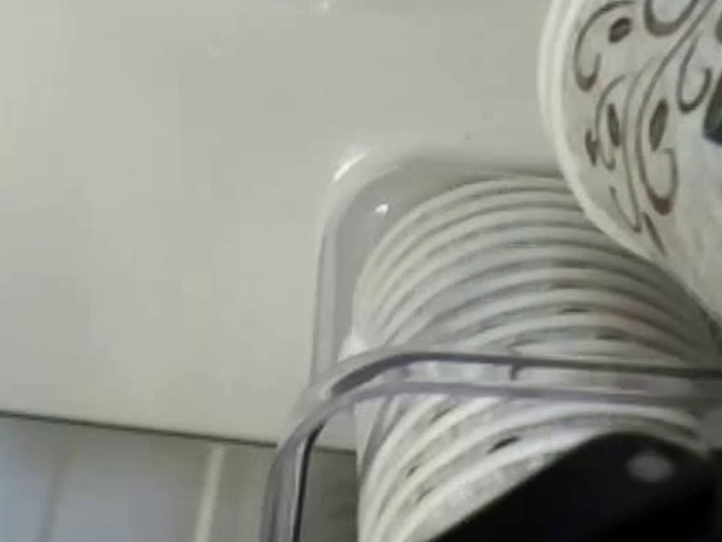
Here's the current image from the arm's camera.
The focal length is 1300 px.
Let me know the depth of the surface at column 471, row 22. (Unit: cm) 31.2 centimeters.
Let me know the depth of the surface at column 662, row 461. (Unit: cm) 11.8 centimeters.
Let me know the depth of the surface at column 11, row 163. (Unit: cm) 33.2 centimeters.
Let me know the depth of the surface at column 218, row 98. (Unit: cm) 32.2 centimeters.
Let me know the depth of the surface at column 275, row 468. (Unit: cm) 25.4 centimeters.
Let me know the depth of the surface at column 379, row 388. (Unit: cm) 24.7 centimeters.
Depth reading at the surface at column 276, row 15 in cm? 31.1 centimeters.
